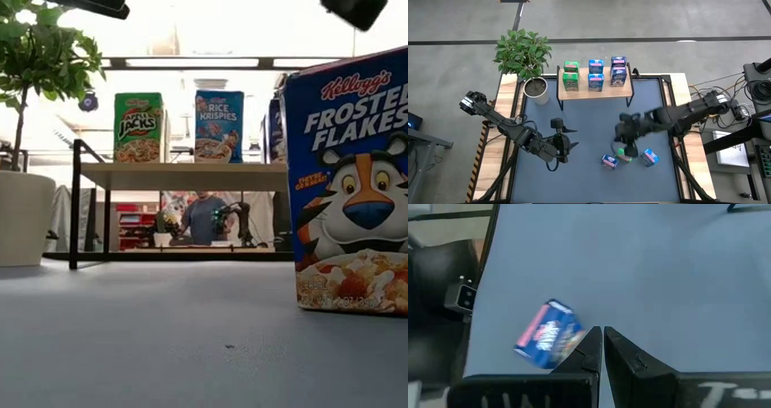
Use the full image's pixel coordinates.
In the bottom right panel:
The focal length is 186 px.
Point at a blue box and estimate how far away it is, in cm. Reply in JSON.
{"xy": [550, 335], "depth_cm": 20.5}
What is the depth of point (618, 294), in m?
0.343
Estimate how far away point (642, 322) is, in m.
0.322
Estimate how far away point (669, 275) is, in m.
0.342
